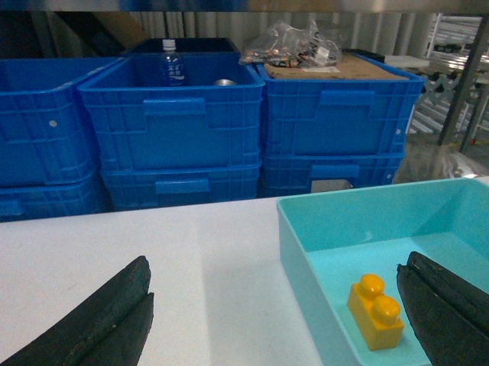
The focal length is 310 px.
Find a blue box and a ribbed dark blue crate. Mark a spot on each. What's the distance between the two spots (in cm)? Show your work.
Blue box: pixel (151, 126), depth: about 54.5 cm
Ribbed dark blue crate: pixel (158, 188), depth: about 59.6 cm
Offset across the image: about 11.1 cm
Depth offset = 59.6 - 54.5 = 5.1 cm
Total distance = sqrt(offset across the image^2 + depth offset^2) = sqrt(11.1^2 + 5.1^2) = 12.2 cm
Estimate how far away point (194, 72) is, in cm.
88.8
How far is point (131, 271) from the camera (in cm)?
9.0
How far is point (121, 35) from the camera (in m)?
1.28
